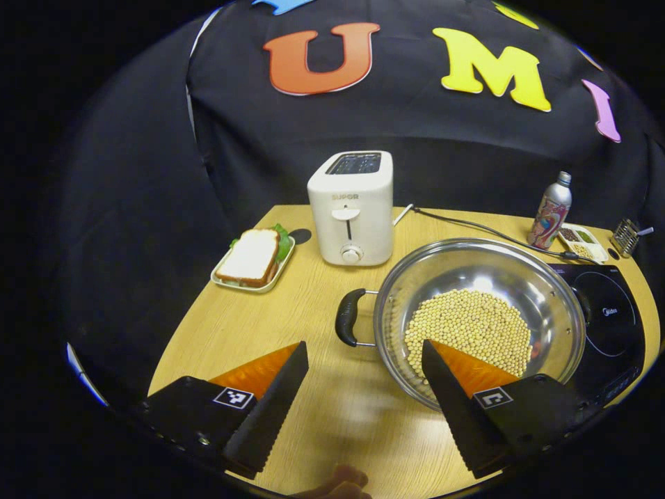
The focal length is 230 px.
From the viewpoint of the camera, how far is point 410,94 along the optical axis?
388mm

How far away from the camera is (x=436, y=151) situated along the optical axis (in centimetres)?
47.1

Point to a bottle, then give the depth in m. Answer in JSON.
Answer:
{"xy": [551, 211], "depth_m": 0.250}

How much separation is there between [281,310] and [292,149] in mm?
463

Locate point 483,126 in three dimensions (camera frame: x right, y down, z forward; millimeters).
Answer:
(365, -369, 388)

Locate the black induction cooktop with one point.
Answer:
[611, 319]

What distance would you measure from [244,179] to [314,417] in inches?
26.09

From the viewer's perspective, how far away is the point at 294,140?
0.518 meters

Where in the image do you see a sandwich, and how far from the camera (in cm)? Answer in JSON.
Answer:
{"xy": [252, 257], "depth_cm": 35.6}

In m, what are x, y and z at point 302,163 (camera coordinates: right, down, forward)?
(-0.089, -0.260, 0.559)

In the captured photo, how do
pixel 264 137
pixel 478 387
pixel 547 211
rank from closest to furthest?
pixel 478 387 → pixel 547 211 → pixel 264 137

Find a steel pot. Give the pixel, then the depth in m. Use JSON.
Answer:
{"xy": [482, 278], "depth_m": 0.258}

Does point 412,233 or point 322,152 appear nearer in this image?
point 412,233

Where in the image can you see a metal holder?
(626, 236)

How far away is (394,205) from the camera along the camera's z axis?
59.6 centimetres

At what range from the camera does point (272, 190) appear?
622mm

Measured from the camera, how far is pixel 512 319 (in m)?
0.207

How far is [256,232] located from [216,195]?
376 millimetres

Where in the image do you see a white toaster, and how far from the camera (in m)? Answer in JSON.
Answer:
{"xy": [351, 207], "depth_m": 0.279}

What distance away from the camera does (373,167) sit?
1.060ft

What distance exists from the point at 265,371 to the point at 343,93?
0.594 metres

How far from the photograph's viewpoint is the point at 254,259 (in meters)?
0.350

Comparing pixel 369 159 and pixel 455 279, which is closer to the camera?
pixel 455 279
